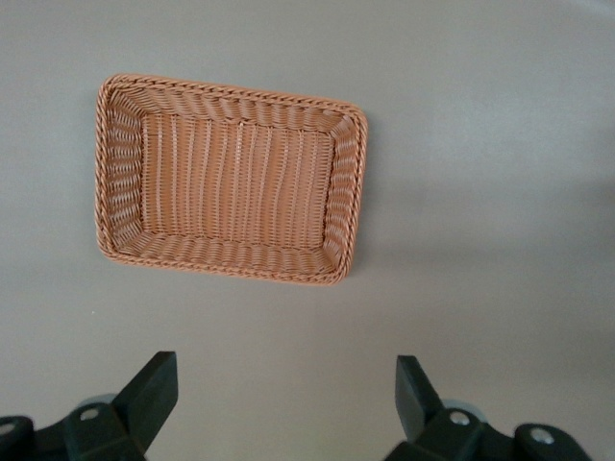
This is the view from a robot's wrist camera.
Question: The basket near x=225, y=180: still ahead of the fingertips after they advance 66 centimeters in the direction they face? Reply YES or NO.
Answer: NO

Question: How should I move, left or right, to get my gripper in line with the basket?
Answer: Should be left.

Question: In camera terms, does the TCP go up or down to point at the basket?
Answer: Go up.

